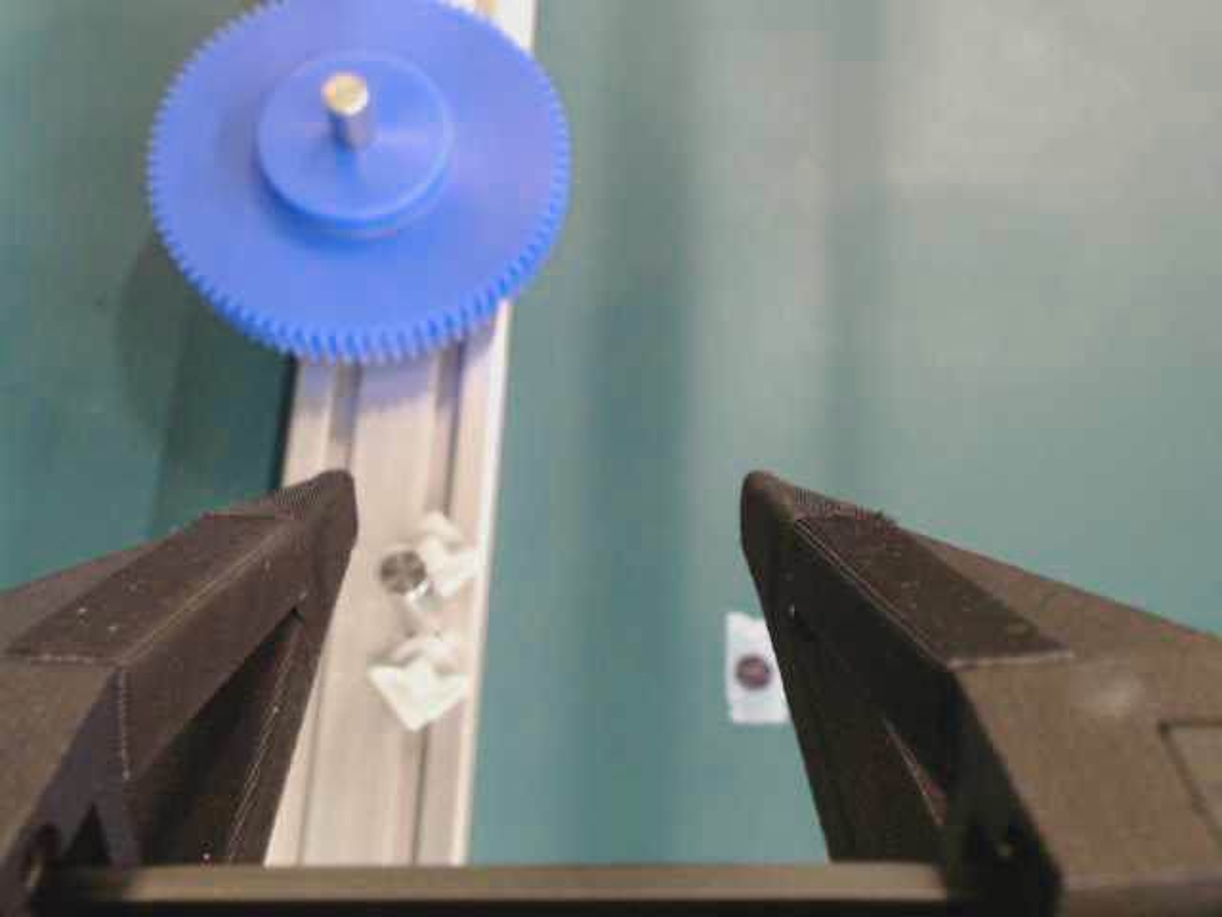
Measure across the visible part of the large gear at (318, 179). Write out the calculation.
True size ≈ 11.8 cm
Endpoints: (147, 179), (568, 179)
Size in the image = 568 − 147 = 421 px
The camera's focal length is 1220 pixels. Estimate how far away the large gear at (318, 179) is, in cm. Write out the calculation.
Depth = focal length × true size ÷ size in the image = 1220 × 11.8 ÷ 421 = 34.2 cm
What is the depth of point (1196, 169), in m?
0.416
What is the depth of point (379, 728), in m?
0.328
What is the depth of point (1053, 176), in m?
0.414
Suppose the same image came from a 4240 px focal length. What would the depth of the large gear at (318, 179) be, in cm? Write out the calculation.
Depth = focal length × true size ÷ size in the image = 4240 × 11.8 ÷ 421 = 118.8 cm
